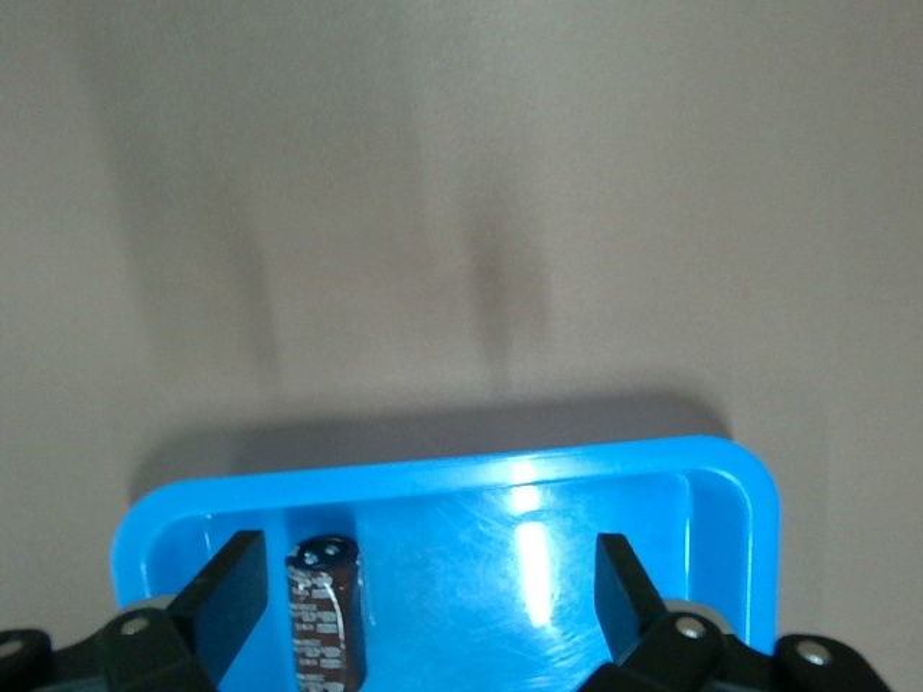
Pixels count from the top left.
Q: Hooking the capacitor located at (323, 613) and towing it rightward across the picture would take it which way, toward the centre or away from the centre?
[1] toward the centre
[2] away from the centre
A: 1
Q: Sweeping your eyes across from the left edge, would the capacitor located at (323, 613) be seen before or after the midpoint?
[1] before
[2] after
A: 1
